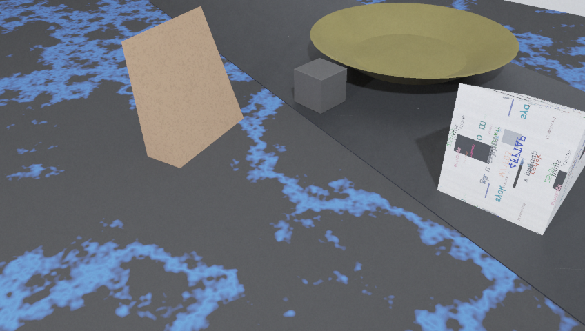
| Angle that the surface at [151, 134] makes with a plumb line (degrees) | 0 |
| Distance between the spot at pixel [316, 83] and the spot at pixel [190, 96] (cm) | 10.0 |
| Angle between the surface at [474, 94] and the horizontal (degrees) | 90 |
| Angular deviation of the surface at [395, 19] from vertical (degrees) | 58 |
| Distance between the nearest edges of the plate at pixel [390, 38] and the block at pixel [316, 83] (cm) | 1.4 |
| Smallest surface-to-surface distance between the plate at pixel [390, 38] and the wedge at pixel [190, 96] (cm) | 9.7 |
